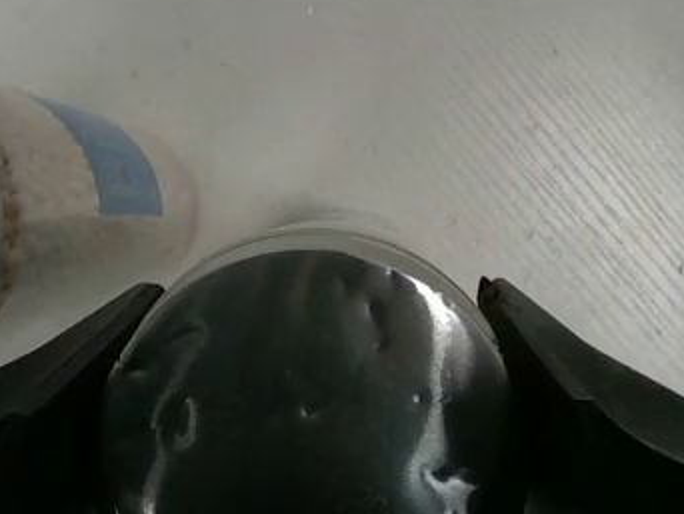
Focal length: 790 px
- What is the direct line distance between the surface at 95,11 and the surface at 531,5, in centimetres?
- Approx. 14.1 centimeters
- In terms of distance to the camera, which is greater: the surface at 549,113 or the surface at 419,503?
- The surface at 549,113
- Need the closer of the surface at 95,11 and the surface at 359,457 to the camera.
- The surface at 359,457
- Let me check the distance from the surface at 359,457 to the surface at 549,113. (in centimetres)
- Approx. 18.1 centimeters
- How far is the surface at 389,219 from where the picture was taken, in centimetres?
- Approx. 25.4 centimeters
